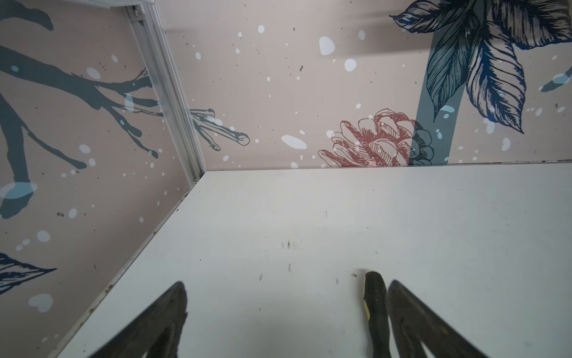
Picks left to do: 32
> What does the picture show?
A dark, narrow object lies on a white surface between two gripper fingers, with patterned walls behind.
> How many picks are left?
There are 32 picks left to do.
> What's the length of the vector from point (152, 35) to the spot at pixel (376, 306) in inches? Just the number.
21.7
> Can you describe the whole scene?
A white, slightly marked surface sits in a corner between walls covered in pinkish wallpaper with leaves, branches and a flower. A slim dark object with a bit of yellow lies on the surface near the right gripper finger. The blurry dark fingers of the gripper show at the bottom of the view.
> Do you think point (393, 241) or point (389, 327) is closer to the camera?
point (389, 327)
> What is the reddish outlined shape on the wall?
A printed flower
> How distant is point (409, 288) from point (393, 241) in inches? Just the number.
2.6
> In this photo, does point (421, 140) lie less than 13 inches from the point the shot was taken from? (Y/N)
N.
